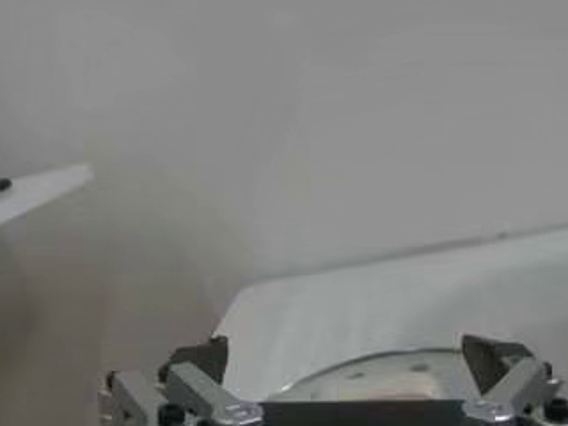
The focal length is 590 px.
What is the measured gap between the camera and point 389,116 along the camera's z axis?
0.679 m

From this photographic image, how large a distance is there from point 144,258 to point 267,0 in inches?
14.68

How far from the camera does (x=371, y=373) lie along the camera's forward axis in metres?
0.475

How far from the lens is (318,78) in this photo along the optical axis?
2.243 ft

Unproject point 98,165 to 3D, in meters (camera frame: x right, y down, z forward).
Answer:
(-0.241, -0.061, 0.775)

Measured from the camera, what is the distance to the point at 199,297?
0.804 metres

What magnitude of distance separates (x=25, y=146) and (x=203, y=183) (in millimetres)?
247

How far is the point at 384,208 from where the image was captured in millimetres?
713

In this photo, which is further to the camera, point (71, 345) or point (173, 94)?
point (71, 345)

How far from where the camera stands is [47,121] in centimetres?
77.2

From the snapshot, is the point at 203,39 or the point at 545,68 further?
the point at 203,39

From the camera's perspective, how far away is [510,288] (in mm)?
565

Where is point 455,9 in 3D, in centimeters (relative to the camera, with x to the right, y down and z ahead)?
(19.0, -22.4, 63.1)

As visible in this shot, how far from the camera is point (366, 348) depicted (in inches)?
20.92

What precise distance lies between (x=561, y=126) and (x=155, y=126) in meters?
0.487

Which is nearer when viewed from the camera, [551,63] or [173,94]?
[551,63]

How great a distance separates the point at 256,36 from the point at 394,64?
16.5cm

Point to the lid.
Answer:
(382, 380)
